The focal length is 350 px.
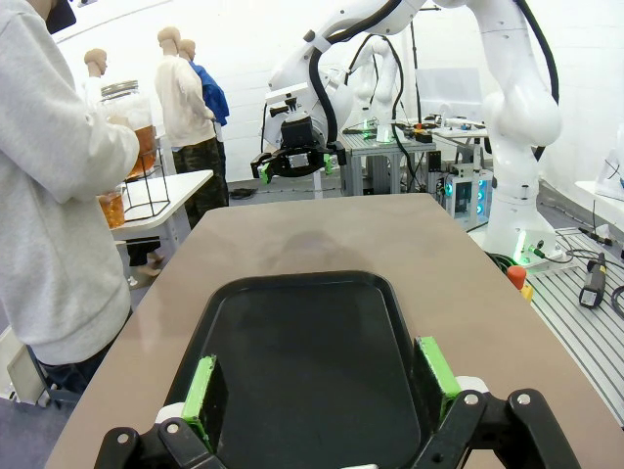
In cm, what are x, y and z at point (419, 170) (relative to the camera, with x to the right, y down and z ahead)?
(78.2, -46.7, 249.2)

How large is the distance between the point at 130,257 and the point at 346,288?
238.4 centimetres

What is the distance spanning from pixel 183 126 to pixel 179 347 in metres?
1.910

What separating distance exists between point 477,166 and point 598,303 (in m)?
2.133

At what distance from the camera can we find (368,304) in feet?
1.571

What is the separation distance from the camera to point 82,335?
1.537 feet

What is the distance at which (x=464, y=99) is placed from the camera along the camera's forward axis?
6.834 feet

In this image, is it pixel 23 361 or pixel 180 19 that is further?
pixel 180 19

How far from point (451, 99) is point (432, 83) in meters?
0.205

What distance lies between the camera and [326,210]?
0.823 meters

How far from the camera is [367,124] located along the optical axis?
2774 mm

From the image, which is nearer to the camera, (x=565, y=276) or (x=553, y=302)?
(x=553, y=302)

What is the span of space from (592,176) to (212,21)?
4130mm

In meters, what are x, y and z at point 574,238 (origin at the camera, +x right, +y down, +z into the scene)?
(0.738, 0.007, 0.806)

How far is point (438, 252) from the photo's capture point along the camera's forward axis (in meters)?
0.598

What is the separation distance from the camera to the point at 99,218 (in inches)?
20.87

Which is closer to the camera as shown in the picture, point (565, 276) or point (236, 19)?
point (565, 276)

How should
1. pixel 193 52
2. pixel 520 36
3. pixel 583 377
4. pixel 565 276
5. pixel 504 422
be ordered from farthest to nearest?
1. pixel 193 52
2. pixel 565 276
3. pixel 520 36
4. pixel 583 377
5. pixel 504 422

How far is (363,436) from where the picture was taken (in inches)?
11.37

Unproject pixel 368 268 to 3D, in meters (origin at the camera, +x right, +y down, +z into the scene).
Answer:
(0.091, 0.055, 0.569)

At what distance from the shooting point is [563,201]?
267.2cm

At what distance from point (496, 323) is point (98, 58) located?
2575 mm

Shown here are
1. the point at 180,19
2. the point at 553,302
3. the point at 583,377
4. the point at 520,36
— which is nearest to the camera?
the point at 583,377
